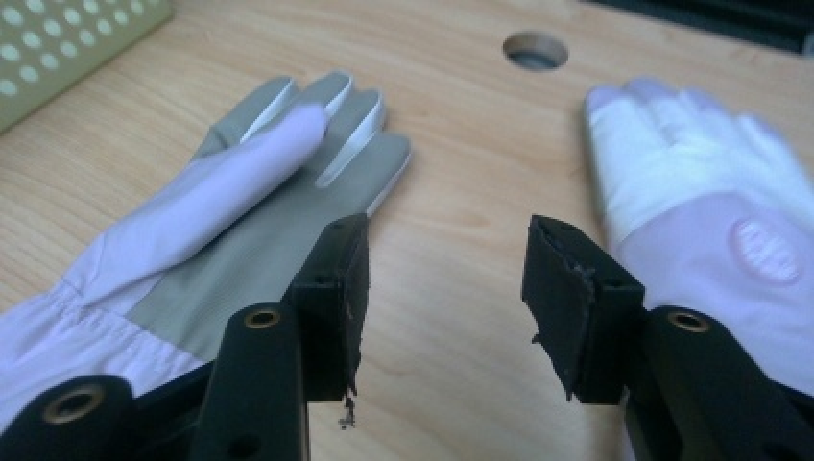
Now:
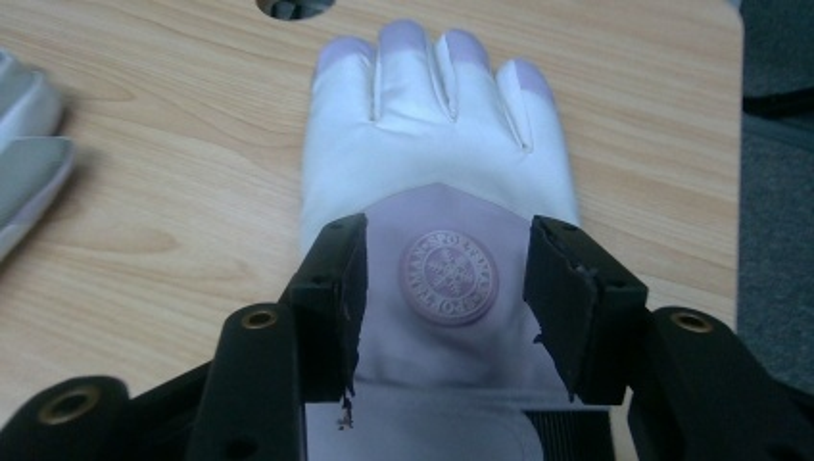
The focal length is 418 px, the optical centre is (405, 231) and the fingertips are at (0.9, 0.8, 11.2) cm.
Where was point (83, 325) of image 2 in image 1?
[427, 271]
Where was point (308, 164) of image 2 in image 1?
[610, 173]
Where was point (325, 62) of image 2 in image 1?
[598, 102]
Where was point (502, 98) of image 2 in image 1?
[749, 140]
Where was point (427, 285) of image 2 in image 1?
[756, 254]
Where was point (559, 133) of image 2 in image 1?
[800, 170]
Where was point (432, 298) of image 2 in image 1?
[762, 263]
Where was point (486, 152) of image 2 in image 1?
[758, 175]
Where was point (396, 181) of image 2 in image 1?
[701, 186]
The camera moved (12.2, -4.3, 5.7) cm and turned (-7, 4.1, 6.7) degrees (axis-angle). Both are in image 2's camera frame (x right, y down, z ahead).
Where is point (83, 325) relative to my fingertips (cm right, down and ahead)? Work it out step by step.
Same point in image 1: (427, 271)
Lens distortion: small
Without the rotation = (427, 271) rotated by (7, -4.1, -6.7) degrees = (399, 219)
Disparity in x = 399 - 83 = 316 px
Pixels from centre = 399 - 405 = -6 px
Depth = (focal length · move right - pixels from centre · move ahead) / disparity = (418 · 12.2 - (-6) · 5.7) / 316 = (5099.6 - (-34.2)) / 316 = 5133.8 / 316 = 16.2 cm
Right of the camera = (x - centre x) · depth / focal length = (83 - 405) · 16.2 / 418 = -12.5 cm
Down from the camera = (y - centre y) · depth / focal length = (325 - 231) · 16.2 / 418 = 3.6 cm
Offset = (right, down, depth) - fingertips = (-12.5, 3.6, 16.2) - (0.9, 0.8, 11.2) = (-13.4, 2.8, 5.0) cm
Between the fingers? no
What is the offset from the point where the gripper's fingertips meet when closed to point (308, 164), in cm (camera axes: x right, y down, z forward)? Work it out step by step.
Same point in image 1: (610, 173)
Lens distortion: small
Without the rotation = (610, 173) rotated by (7, -4.1, -6.7) degrees = (568, 101)
Disparity in x = 568 - 308 = 260 px
Pixels from centre = 568 - 405 = 163 px
Depth = (focal length · move right - pixels from centre · move ahead) / disparity = (418 · 12.2 - 163 · 5.7) / 260 = (5099.6 - 929.1) / 260 = 4170.5 / 260 = 16.0 cm
Right of the camera = (x - centre x) · depth / focal length = (308 - 405) · 16.0 / 418 = -3.7 cm
Down from the camera = (y - centre y) · depth / focal length = (164 - 231) · 16.0 / 418 = -2.6 cm
Offset = (right, down, depth) - fingertips = (-3.7, -2.6, 16.0) - (0.9, 0.8, 11.2) = (-4.6, -3.4, 4.8) cm
Between the fingers? no
